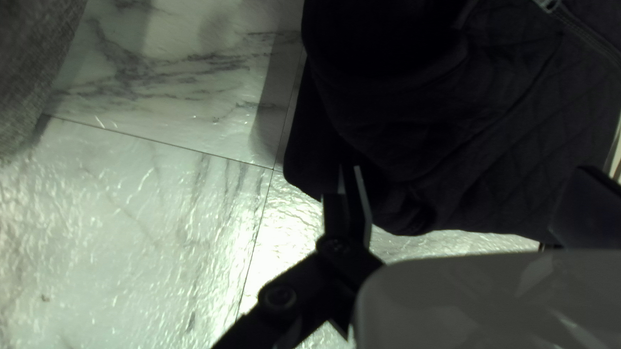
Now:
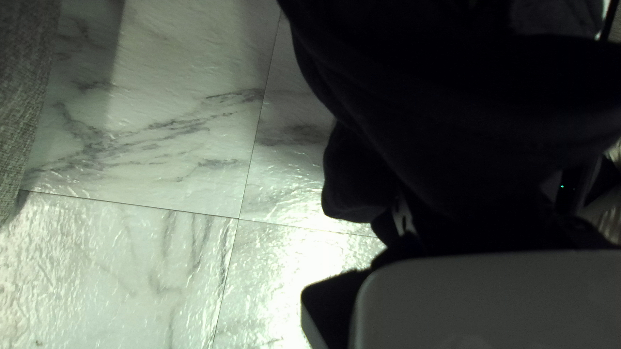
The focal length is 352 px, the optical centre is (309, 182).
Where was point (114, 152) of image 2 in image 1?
[149, 81]
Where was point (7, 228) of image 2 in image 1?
[21, 157]
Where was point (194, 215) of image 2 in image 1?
[228, 161]
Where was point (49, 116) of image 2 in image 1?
[80, 33]
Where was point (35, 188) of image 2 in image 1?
[58, 114]
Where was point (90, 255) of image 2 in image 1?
[113, 197]
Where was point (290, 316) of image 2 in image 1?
hidden
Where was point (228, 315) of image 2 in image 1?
[256, 277]
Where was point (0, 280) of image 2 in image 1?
[7, 219]
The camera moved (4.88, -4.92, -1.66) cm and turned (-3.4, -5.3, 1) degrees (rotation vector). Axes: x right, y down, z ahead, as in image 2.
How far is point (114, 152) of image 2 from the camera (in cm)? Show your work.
Match in image 1: (149, 81)
Lens distortion: small
Without the rotation = (149, 81) rotated by (3.4, 5.3, -1) degrees = (182, 65)
Shift in y = 65 - 152 = -87 px
Pixels from centre = 65 - 182 = -117 px
Depth = (focal length * move down - pixels from centre * move ahead) / shift = (352 * (-4.92) - (-117) * (-1.66)) / (-87) = (-1731.84 - 194.22) / (-87) = -1926.06 / (-87) = 22.1 cm
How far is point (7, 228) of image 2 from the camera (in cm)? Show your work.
Match in image 1: (21, 157)
Lens distortion: small
Without the rotation = (21, 157) rotated by (3.4, 5.3, -1) degrees = (70, 143)
Shift in y = 143 - 228 = -85 px
Pixels from centre = 143 - 182 = -39 px
Depth = (focal length * move down - pixels from centre * move ahead) / shift = (352 * (-4.92) - (-39) * (-1.66)) / (-85) = (-1731.84 - 64.74) / (-85) = -1796.58 / (-85) = 21.1 cm
